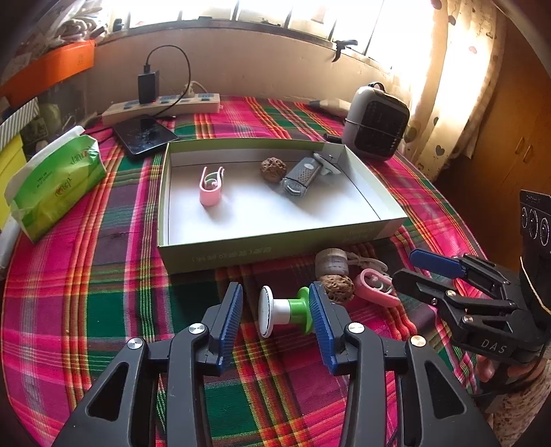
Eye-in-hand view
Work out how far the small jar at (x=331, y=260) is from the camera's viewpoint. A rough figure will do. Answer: Roughly 16 cm from the viewpoint.
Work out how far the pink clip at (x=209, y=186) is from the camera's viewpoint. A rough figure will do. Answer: Roughly 20 cm from the viewpoint.
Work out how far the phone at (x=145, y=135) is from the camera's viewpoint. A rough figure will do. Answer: Roughly 25 cm from the viewpoint.
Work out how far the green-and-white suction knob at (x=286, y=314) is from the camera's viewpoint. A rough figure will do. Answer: Roughly 12 cm from the viewpoint.
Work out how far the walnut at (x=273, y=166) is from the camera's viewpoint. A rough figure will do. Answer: Roughly 23 cm from the viewpoint.
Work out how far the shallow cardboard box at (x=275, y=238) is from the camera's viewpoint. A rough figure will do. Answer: Roughly 15 cm from the viewpoint.
